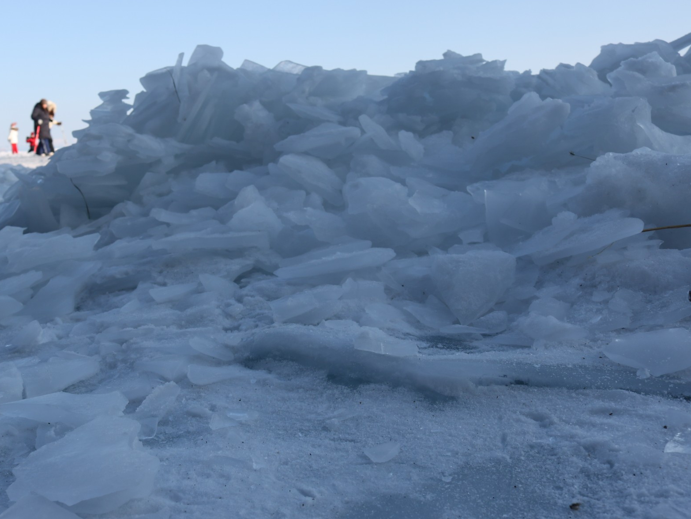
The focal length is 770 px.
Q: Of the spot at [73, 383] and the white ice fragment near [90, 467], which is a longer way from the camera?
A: The spot at [73, 383] is further away.
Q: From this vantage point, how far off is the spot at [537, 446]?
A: Its depth is about 5.4 ft.
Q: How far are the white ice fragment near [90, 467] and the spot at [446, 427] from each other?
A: roughly 2.6 ft
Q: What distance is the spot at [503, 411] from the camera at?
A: I'd estimate 5.9 ft.
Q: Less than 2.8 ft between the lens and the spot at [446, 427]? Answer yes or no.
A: No.
